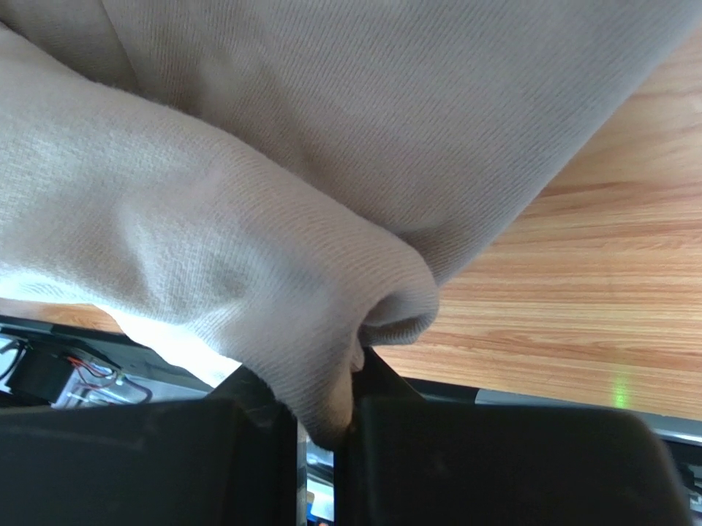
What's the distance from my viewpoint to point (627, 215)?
~11.9 centimeters

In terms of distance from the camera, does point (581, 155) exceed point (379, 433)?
yes

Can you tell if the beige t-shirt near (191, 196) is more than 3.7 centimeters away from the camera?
yes

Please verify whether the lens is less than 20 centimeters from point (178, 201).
yes

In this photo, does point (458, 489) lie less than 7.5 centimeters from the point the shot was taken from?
yes

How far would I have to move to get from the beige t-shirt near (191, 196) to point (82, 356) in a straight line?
~56.2 centimeters

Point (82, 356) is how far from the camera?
~55.1 centimeters

